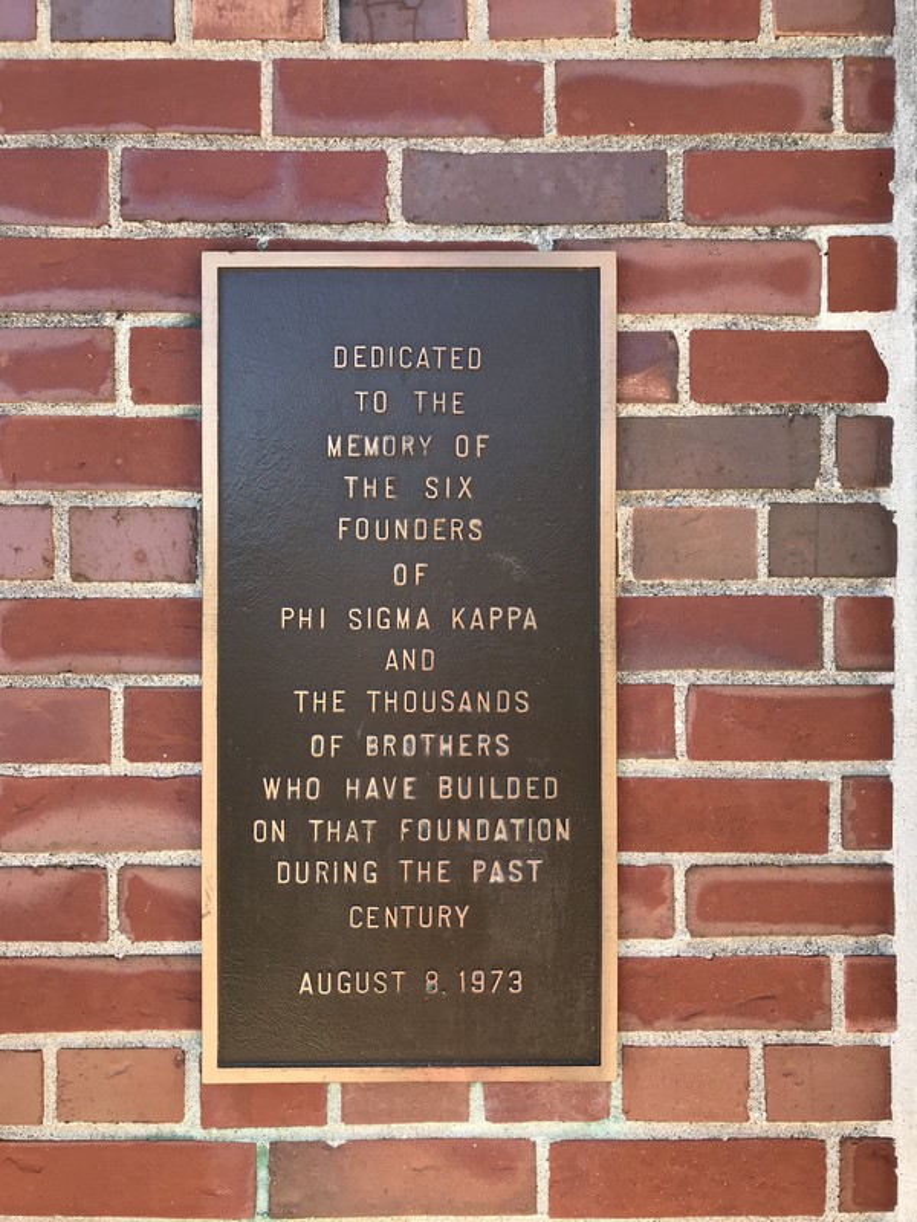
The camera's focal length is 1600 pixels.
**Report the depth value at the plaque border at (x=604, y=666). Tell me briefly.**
The depth of the plaque border at (x=604, y=666) is 118.6cm.

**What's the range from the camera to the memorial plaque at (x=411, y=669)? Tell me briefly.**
The memorial plaque at (x=411, y=669) appears at a camera distance of 118.8cm.

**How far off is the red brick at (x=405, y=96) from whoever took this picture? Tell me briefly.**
The depth of the red brick at (x=405, y=96) is 118.0cm.

